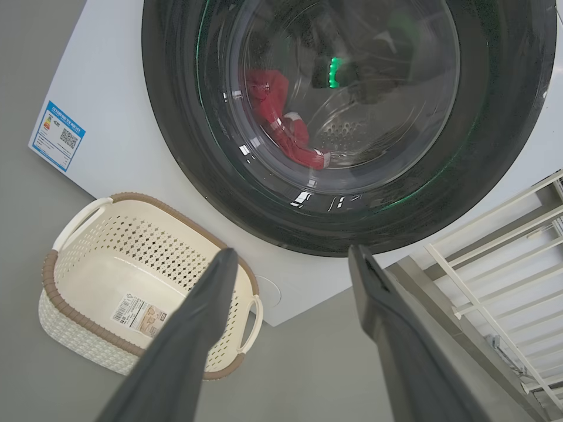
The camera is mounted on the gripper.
Operator: In this picture, how far from the camera is the point at (395, 215) in cm?
Robot: around 40.1 centimeters
Operator: For the point at (479, 158) and the point at (512, 84), which is farther from the camera?
Robot: the point at (479, 158)
Operator: Tell me the distance between the camera and the point at (190, 110). [cm]
Robot: around 37.4 centimeters
